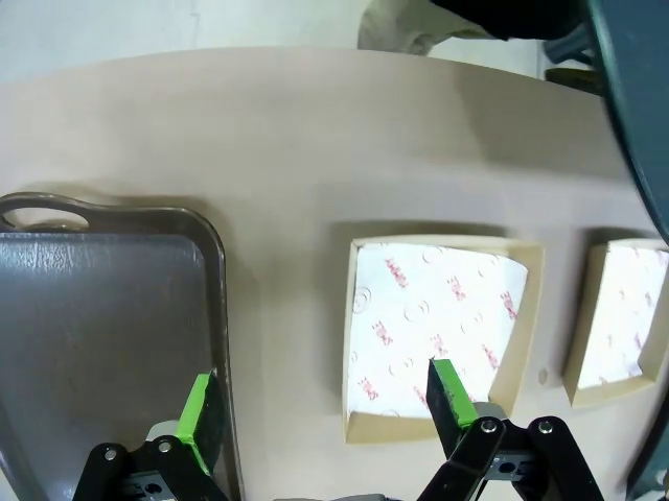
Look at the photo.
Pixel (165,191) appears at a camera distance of 9.0 inches.
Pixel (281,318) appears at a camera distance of 9.9 inches.
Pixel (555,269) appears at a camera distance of 10.3 inches.
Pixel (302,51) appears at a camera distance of 8.7 inches.
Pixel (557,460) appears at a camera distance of 2.9 inches.
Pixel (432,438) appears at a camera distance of 10.1 inches.
